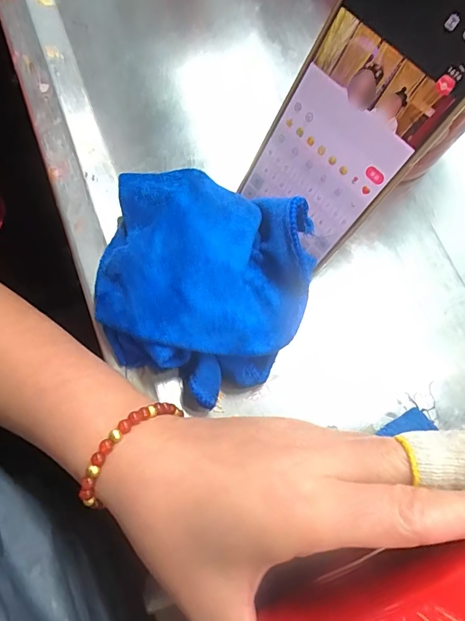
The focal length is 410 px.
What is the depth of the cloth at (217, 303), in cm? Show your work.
Endpoints: (203, 171), (203, 409)
Physical size ≈ 13.9 cm
Size in pixels = 409 - 171 = 238 px
Depth = focal length * physical size / size in pixels = 410 * 13.9 / 238 = 23.9 cm
